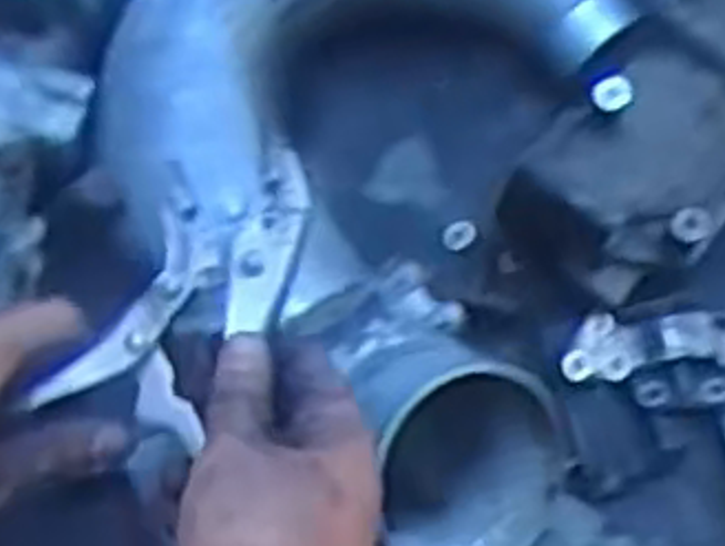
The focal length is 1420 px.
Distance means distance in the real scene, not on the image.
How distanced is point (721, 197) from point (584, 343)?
133 mm

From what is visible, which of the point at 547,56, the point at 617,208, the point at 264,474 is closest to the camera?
the point at 264,474

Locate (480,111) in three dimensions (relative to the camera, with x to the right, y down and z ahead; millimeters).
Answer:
(81, -111, 970)

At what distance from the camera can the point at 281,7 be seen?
911 millimetres

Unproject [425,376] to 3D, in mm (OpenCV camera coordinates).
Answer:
(33, 54, 741)

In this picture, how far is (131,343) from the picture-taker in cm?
51.5

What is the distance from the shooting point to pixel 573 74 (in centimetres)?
95.9

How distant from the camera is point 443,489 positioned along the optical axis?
811 mm

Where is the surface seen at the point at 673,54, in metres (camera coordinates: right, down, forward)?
(0.200, -0.141, 0.905)

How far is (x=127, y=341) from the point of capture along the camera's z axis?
0.51 metres

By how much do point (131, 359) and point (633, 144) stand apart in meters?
0.45

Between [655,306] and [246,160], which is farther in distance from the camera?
[655,306]

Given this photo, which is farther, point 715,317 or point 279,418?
point 715,317

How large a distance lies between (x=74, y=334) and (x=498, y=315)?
0.45 meters

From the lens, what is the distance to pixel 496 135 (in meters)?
0.96

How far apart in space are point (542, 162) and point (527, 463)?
0.646 ft

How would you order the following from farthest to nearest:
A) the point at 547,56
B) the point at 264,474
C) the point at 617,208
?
the point at 547,56 → the point at 617,208 → the point at 264,474

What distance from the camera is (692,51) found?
905 mm

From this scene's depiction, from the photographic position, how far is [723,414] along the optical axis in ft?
2.98

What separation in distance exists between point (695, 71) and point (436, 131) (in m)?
0.18

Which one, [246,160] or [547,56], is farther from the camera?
[547,56]

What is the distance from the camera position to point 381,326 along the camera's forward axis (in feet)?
2.57

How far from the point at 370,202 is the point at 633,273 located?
0.604 feet
